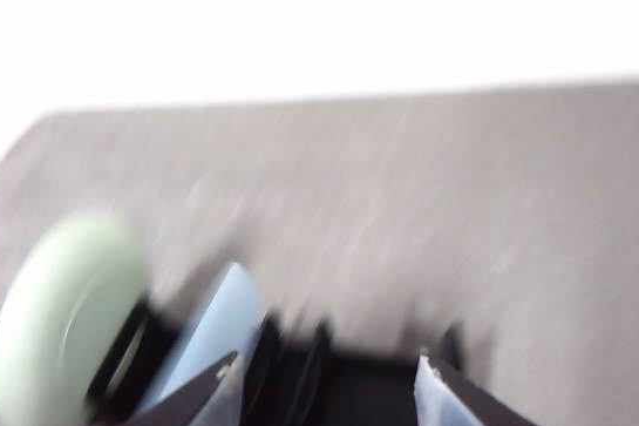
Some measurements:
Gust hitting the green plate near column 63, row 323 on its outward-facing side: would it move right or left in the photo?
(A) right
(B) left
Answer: (A) right
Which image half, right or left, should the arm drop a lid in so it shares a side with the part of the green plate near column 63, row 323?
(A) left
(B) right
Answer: (A) left
